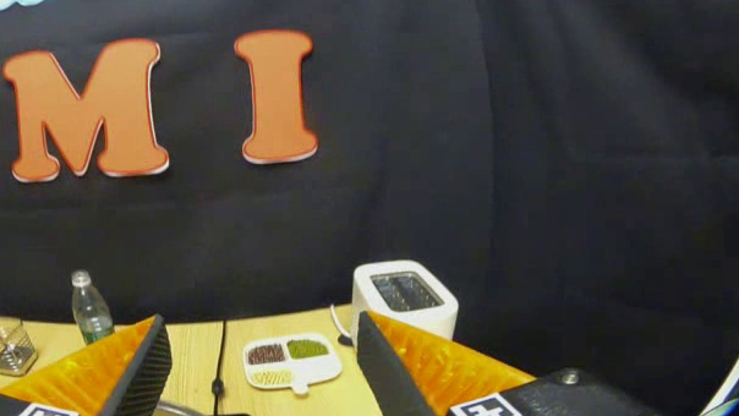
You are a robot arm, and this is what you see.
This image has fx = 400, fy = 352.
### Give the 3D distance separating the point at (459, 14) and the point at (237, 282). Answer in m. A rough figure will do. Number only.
0.91

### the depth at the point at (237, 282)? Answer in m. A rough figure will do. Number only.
0.82

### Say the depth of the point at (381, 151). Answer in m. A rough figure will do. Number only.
0.87

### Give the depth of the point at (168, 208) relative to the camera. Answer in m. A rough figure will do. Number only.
0.72

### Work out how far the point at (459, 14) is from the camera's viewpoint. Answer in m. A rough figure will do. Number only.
0.87

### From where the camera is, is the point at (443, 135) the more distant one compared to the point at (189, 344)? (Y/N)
Y.

